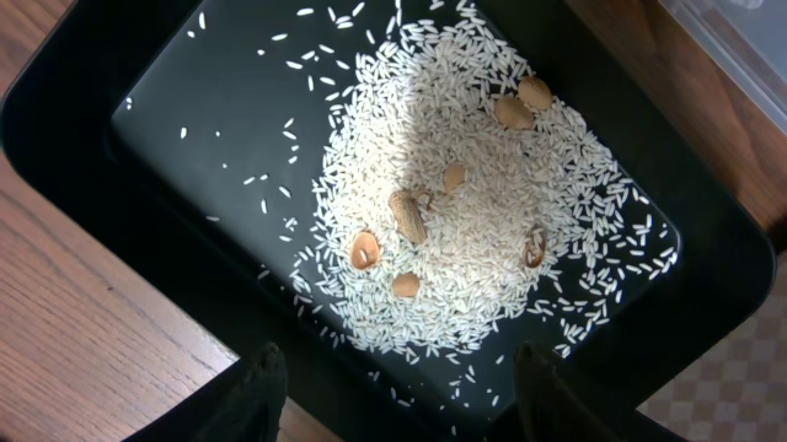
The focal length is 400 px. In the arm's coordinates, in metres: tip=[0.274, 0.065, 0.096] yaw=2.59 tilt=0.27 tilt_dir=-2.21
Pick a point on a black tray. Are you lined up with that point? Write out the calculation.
Black tray: pixel (105, 43)
Spot straight below the gripper: (389, 251)
Gap right in the picture ≈ -0.112 m
Gap up in the picture ≈ 0.089 m
Picture right, in the arm's axes = (cos(yaw), sin(yaw)) = (cos(2.59), sin(2.59)) = (-0.852, 0.524)
Picture up, in the arm's axes = (-sin(yaw), cos(yaw)) = (-0.524, -0.852)
Move = gap right × picture right + gap up × picture up = -0.112 × (-0.852, 0.524) + 0.089 × (-0.524, -0.852) = (0.049, -0.135) m
Target = tip + move = (0.274, 0.065) + (0.049, -0.135) = (0.323, -0.070) m
Length of the move = √(0.049² + (-0.135)²) = 0.144 m
Lined up (within 0.02 m)? 0.144 ≥ 0.02, so no
